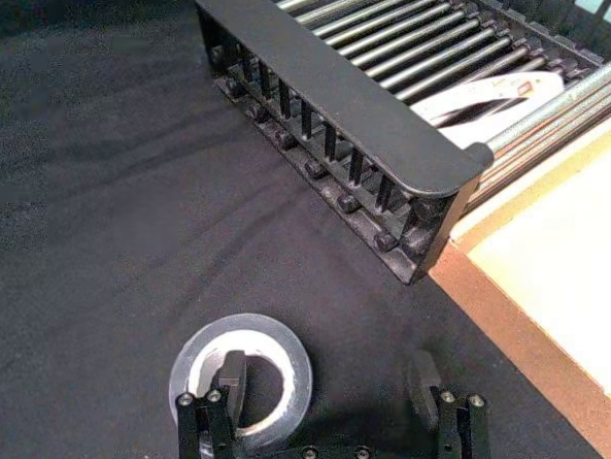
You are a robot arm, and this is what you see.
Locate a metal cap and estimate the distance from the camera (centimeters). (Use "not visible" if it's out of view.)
not visible
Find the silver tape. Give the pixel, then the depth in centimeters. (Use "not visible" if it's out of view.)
[291, 363], 17 centimetres
